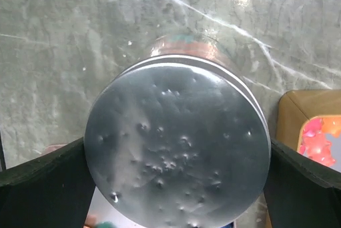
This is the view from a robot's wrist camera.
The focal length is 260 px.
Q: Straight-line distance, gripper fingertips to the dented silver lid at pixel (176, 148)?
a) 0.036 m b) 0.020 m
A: a
